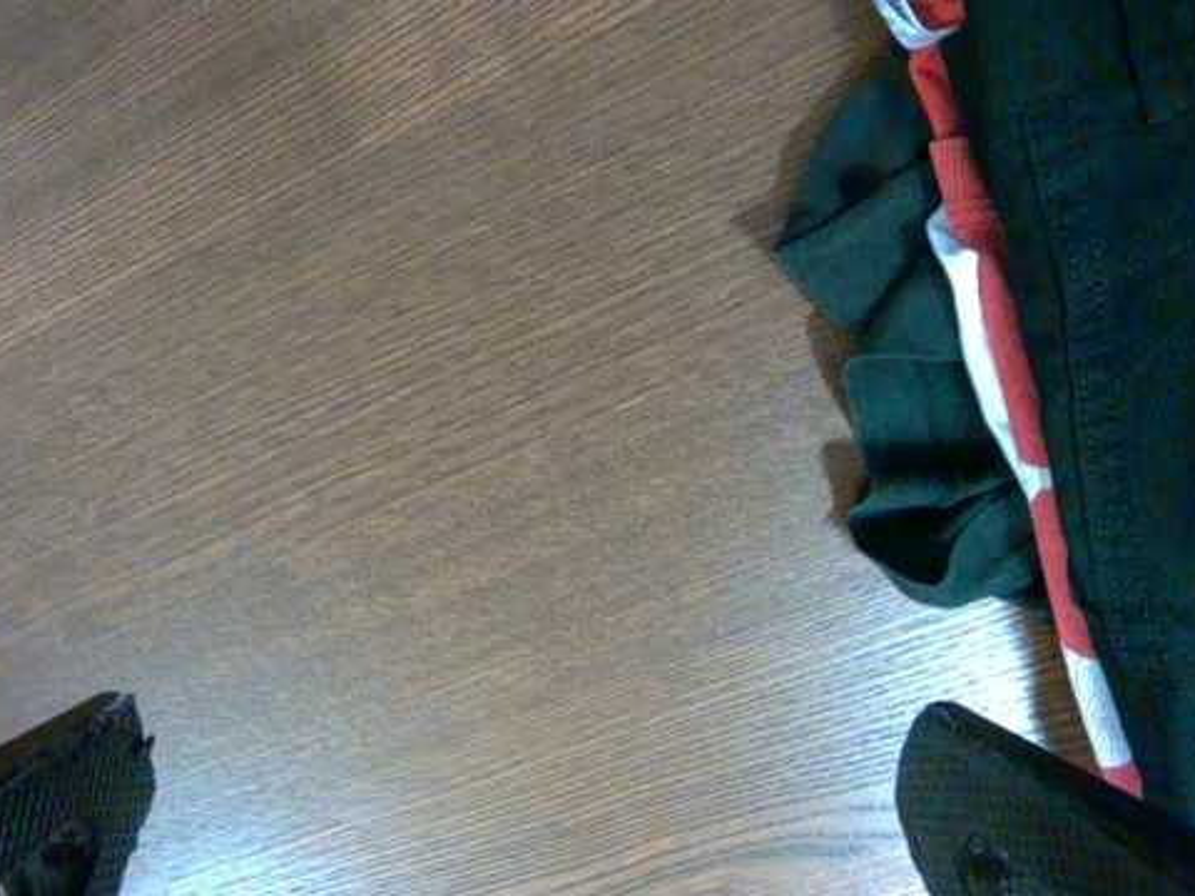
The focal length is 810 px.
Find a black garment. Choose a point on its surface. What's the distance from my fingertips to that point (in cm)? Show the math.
Where the fingertips would meet: at (521, 742), depth ≈ 9.5 cm
Black garment: at (942, 526), depth ≈ 23.9 cm
Ahead = object depth - fingertip depth = 23.9 - 9.5 = 14.4 cm
Right of the fingertips ≈ 12.5 cm
Down from the fingertips ≈ -1.1 cm
Straight-line distance = √(ahead² + right² + down²) = √(14.4² + 12.5² + (-1.1)²) = 19.1 cm
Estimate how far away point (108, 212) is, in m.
0.268
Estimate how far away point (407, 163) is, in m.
0.254
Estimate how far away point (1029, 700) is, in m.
0.257
